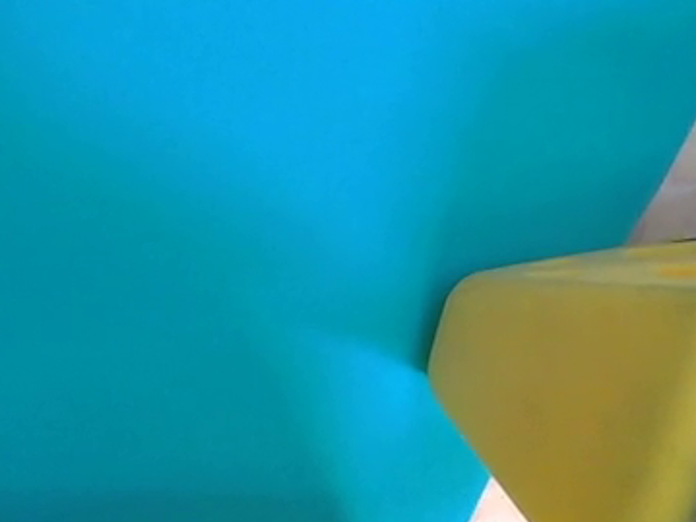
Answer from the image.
nearer the camera? the point at (493,134) or the point at (528,354)
a: the point at (493,134)
b: the point at (528,354)
b
In this picture, how far from the camera is the point at (278,196)?
a: 0.083 m
b: 0.169 m
a
Estimate depth: the point at (576,410).
a: 0.070 m
b: 0.147 m
c: 0.650 m
d: 0.309 m
a
Checking: how far is the point at (278,196) from the point at (528,354)?
a: 0.031 m
b: 0.062 m
c: 0.123 m
a
Given the point at (615,103) and the point at (631,441), return the one closer to the camera.
a: the point at (615,103)
b: the point at (631,441)
b
What's the length of the vector from the point at (285,97) to the point at (631,441)?
a: 0.030 m
b: 0.048 m
b
What depth does the camera see the point at (285,97) at?
a: 0.082 m
b: 0.039 m
a
